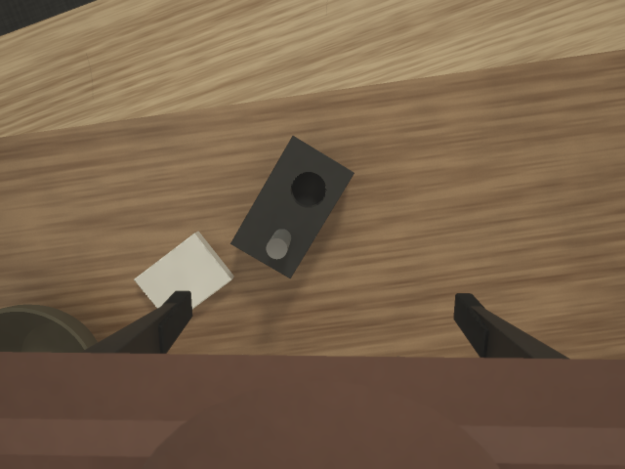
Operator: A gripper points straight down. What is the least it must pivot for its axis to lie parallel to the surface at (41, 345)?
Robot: About 90°.
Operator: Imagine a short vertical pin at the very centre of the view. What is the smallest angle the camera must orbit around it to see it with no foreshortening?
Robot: About 81°.
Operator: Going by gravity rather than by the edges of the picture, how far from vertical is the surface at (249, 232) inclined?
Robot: About 90°.
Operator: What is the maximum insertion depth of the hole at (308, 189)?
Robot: About 0.6 in.
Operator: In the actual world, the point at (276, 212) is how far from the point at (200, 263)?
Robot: About 2.6 in.
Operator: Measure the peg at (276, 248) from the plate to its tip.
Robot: About 1.4 in.
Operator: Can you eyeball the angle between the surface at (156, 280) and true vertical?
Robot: About 90°.
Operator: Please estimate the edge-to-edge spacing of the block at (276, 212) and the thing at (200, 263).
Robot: About 0.8 in.
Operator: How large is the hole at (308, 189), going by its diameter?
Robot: About 0.8 in.
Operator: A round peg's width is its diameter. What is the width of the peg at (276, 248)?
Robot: About 0.4 in.
